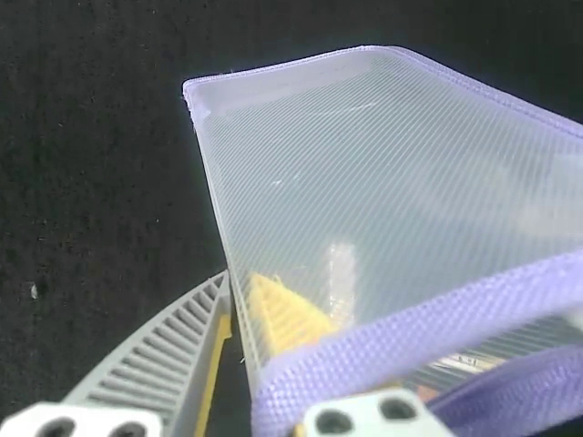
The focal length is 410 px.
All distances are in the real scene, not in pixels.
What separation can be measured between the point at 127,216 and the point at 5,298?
110 millimetres

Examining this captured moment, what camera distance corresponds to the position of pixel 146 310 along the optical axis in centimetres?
31.0

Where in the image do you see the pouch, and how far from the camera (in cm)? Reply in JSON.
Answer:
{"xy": [364, 182], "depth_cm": 25.2}

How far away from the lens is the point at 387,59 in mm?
337

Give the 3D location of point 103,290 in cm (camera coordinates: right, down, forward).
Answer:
(-14.0, 5.4, 30.9)

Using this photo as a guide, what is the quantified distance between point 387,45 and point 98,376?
328mm

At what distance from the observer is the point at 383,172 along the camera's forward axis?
0.833 ft

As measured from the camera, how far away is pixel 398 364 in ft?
0.280

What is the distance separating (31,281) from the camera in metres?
0.309

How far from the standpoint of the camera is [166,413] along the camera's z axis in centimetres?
8.1

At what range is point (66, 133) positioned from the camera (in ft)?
1.008

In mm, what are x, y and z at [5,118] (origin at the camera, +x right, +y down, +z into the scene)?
(-212, -74, 304)

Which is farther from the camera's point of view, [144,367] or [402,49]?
[402,49]

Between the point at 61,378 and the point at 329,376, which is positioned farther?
the point at 61,378

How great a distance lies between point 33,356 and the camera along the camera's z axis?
12.23 inches

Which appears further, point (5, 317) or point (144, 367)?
point (5, 317)

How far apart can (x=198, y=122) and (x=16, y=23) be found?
15.2 centimetres
